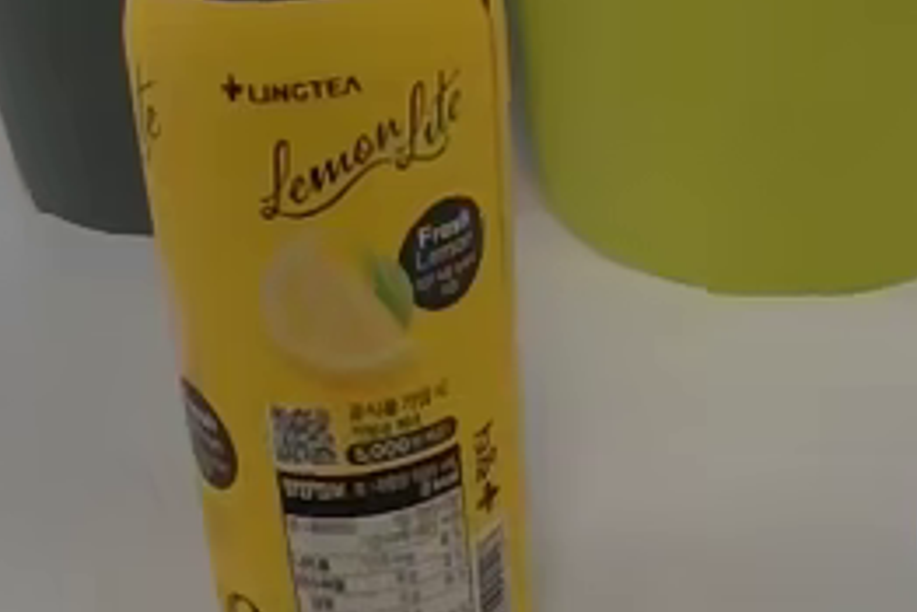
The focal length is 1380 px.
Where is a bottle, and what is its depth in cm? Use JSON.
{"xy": [320, 75], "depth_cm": 20.3}
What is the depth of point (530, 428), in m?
0.368
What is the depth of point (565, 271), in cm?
44.3
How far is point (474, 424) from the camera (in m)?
0.239
